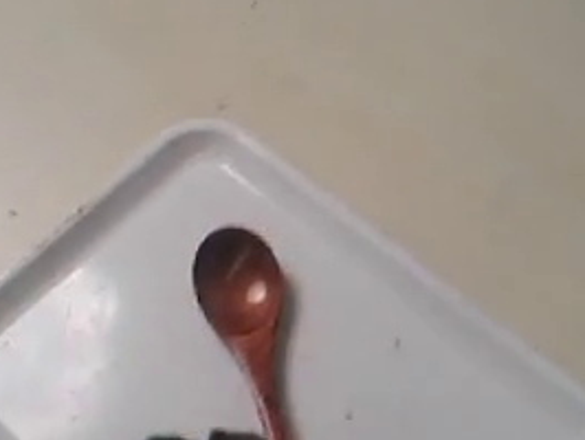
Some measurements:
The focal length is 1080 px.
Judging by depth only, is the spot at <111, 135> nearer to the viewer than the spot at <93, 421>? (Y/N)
N
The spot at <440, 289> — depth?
Estimated at 0.488m.
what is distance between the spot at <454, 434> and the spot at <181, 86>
I get 0.227m.
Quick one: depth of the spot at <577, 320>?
The depth is 0.490m.
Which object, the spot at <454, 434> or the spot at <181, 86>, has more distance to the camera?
The spot at <181, 86>.
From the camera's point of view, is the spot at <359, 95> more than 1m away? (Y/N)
N
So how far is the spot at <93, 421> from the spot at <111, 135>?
Straight line: 0.153m.
